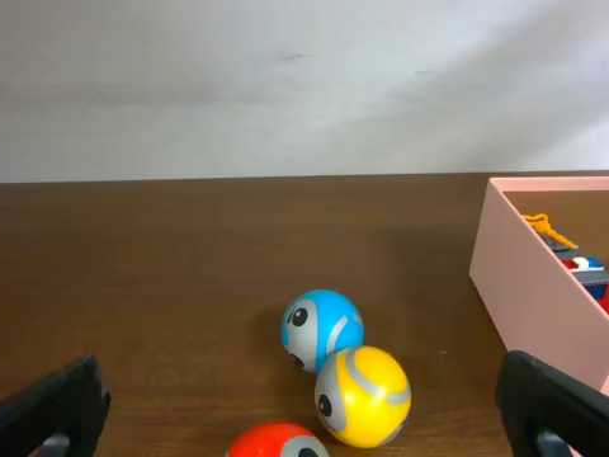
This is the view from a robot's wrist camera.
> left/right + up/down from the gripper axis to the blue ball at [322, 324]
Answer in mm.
Right by 12 millimetres, then down by 107 millimetres.
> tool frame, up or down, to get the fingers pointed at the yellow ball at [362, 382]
Down.
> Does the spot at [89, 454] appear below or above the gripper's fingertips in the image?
Below.
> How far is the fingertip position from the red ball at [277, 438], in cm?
Roughly 13.0 centimetres.
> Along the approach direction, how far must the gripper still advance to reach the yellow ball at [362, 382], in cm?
Roughly 10.1 centimetres.
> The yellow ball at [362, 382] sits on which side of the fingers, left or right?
Right.
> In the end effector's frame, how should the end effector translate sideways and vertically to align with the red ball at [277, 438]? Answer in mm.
Left by 14 millimetres, then down by 111 millimetres.
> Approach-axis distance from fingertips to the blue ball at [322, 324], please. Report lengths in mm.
Roughly 150 millimetres.
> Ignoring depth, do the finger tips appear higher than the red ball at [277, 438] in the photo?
Yes.
